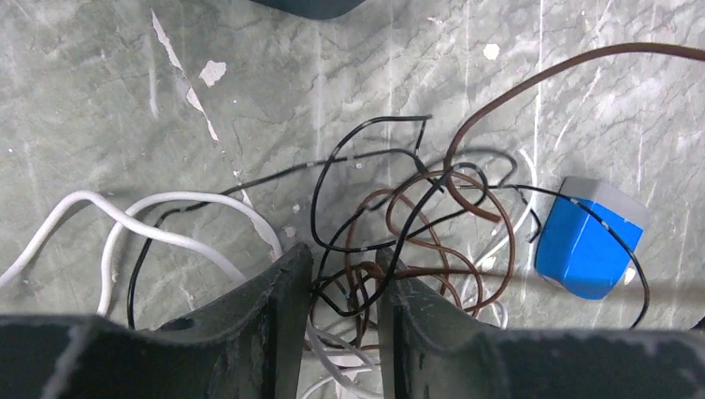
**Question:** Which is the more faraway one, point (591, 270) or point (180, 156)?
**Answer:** point (591, 270)

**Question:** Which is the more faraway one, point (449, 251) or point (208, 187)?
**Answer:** point (449, 251)

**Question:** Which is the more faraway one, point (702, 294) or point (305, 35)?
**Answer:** point (702, 294)

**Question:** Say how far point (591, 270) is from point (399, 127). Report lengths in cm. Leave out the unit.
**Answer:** 11.5

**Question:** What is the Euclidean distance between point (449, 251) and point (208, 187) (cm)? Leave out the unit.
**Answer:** 10.4

